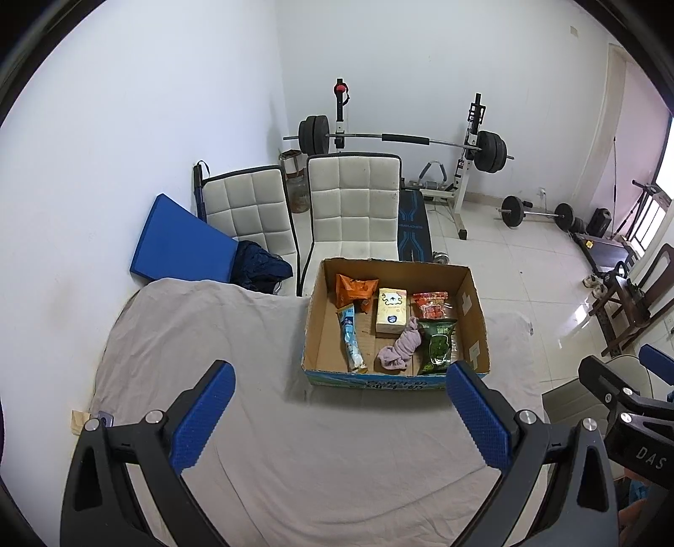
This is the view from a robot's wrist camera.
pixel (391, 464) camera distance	38.5 cm
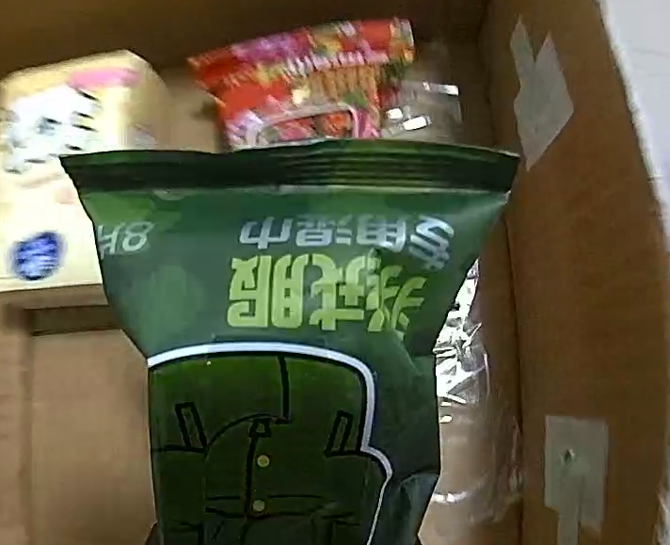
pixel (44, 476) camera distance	21.0 cm
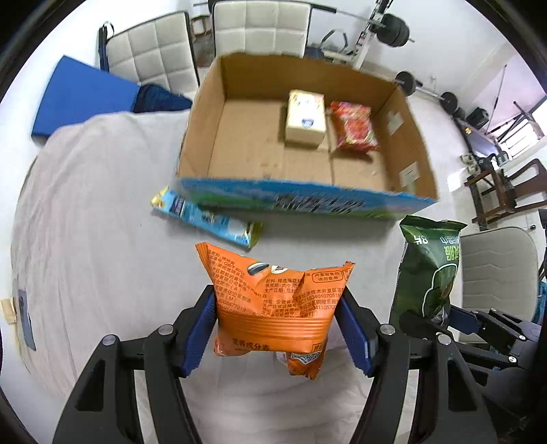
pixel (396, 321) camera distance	13.1 cm
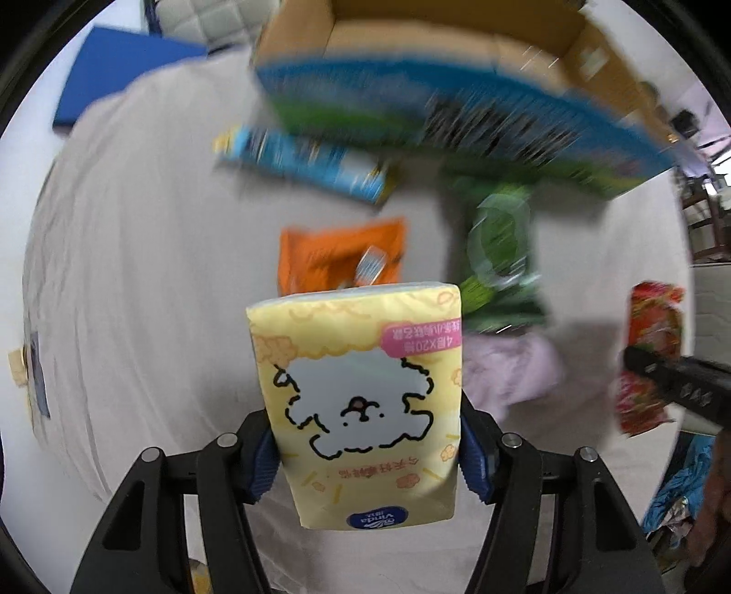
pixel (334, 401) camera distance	7.8 cm
